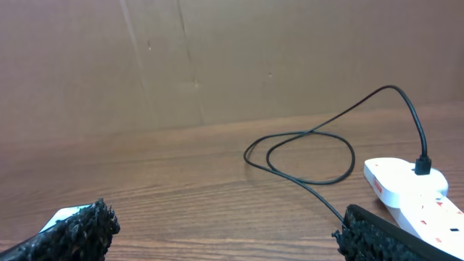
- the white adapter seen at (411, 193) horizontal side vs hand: Right.
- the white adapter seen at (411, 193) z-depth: 10.5 in.
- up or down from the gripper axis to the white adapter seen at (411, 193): Down.
